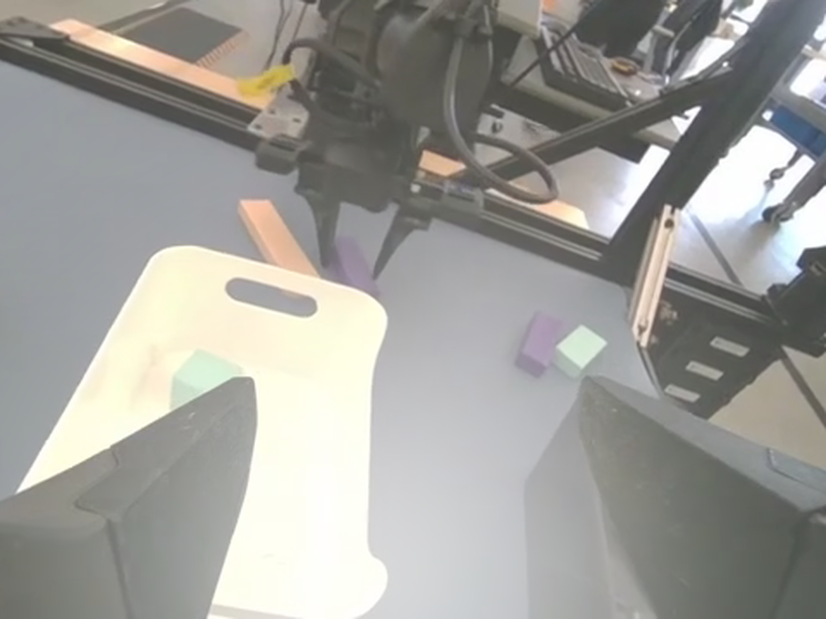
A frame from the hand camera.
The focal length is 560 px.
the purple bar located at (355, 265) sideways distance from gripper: Left: 21 mm
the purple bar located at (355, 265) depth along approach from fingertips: 373 mm
